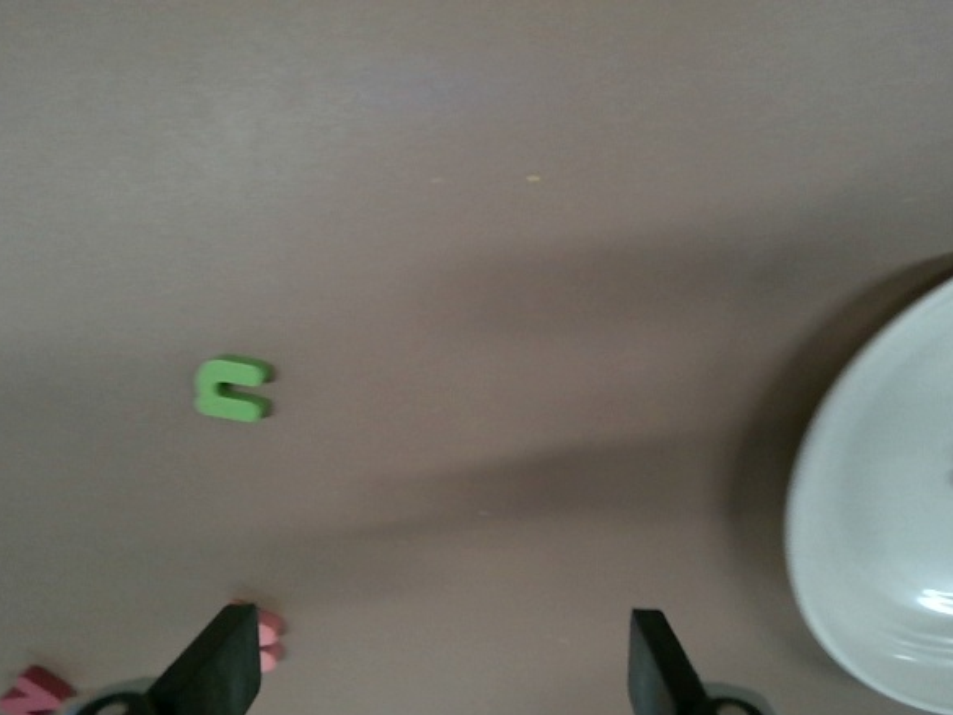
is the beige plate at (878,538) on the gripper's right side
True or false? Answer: true
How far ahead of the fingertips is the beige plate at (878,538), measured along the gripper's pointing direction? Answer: In the pointing direction, the distance still to close between the jaws and the beige plate at (878,538) is 9 cm.
